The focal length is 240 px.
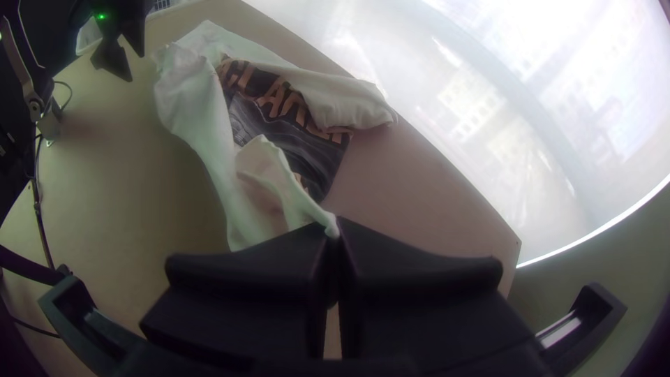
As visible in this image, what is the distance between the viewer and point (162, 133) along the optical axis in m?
0.333

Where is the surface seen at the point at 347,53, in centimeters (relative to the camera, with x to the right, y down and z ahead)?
(4.0, -37.6, 78.9)

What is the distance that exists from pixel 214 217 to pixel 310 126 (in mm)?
220

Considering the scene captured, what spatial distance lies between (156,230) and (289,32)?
577mm

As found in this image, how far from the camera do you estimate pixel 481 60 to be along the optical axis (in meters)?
0.506

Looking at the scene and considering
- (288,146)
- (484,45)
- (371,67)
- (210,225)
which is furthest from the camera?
(371,67)

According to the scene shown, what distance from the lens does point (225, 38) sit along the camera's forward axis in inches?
19.48

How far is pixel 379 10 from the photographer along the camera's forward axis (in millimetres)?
614

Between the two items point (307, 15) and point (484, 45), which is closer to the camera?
point (484, 45)

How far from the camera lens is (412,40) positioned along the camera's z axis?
23.96 inches

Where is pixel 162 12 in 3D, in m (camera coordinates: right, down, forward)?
(-0.553, -0.469, 0.503)

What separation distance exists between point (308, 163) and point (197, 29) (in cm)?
46.8

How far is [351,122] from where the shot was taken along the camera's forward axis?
442 millimetres

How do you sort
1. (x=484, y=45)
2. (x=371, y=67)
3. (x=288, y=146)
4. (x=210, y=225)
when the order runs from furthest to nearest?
1. (x=371, y=67)
2. (x=484, y=45)
3. (x=288, y=146)
4. (x=210, y=225)

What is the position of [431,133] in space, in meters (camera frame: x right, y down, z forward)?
(0.313, -0.086, 0.738)

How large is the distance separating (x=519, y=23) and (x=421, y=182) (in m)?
0.463

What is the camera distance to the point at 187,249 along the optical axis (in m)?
0.263

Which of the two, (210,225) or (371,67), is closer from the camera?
(210,225)

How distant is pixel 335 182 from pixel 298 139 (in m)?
0.093

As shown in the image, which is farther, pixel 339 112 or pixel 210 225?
pixel 339 112

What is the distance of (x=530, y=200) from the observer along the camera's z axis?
22.31 inches

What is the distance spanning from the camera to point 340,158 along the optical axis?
408 millimetres

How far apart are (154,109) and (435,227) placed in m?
0.567
